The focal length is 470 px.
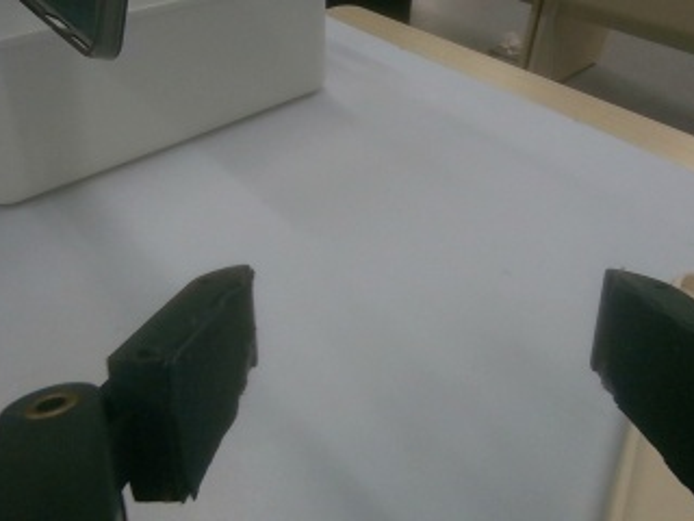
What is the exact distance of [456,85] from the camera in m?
0.414

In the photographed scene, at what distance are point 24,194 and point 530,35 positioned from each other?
1.728m

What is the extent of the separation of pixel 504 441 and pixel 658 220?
0.190 meters

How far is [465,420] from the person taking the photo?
198mm

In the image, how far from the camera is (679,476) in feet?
0.234

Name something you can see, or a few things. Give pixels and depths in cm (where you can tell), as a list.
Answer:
- dark case [85, 24]
- white bin [139, 98]: 31.0 cm

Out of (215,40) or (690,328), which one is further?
(215,40)

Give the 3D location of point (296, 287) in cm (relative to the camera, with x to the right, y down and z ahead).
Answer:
(-2.7, 1.5, 25.4)

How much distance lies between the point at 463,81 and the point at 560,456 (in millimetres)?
339

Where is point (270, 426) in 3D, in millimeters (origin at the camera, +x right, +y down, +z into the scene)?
(-32, 70, 200)

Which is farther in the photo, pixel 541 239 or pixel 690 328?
pixel 541 239

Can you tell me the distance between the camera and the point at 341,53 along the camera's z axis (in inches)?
18.22

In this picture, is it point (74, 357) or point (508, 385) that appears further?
point (74, 357)

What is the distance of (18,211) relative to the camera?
0.993 feet

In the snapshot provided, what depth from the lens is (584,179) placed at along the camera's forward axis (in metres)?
0.314

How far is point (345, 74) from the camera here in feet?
1.406

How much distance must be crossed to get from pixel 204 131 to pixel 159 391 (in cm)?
32.0

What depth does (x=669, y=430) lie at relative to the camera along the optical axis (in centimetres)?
7.3
